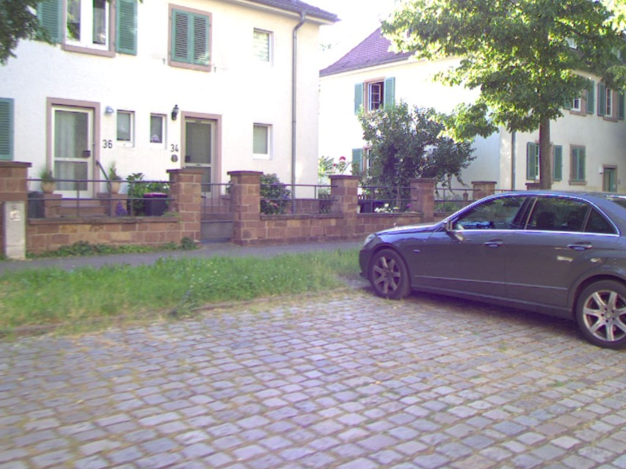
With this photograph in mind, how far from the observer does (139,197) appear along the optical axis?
15487mm

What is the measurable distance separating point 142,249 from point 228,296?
5062 millimetres

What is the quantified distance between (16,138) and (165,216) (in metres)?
4.67

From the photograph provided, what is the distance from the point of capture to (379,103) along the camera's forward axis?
27555mm

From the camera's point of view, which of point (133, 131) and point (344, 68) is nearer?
point (133, 131)

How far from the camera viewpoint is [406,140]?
21680 mm

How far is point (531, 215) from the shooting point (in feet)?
22.5

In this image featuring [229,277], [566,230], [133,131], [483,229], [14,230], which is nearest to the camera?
[566,230]

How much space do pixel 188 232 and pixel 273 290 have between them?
5312 millimetres

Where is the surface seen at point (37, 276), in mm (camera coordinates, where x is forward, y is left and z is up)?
(8267, 3556, -512)

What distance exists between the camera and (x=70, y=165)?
1545 centimetres

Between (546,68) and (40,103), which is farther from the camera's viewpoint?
(40,103)

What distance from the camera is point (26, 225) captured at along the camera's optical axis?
1092 cm

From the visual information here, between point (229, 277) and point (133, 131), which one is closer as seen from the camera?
point (229, 277)

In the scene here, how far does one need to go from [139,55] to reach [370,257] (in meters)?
10.4

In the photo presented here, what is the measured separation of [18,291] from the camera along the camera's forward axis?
22.9 feet

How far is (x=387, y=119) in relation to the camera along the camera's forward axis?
2162 centimetres

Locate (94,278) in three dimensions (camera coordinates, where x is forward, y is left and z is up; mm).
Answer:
(8154, 2784, -538)

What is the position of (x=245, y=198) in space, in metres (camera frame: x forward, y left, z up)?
(13.67, 1.46, 0.76)

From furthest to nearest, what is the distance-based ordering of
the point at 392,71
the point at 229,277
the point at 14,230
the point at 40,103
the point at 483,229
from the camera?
the point at 392,71 > the point at 40,103 > the point at 14,230 > the point at 229,277 > the point at 483,229

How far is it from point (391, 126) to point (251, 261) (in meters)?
12.7

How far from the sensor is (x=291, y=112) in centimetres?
1933

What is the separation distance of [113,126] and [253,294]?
9648mm
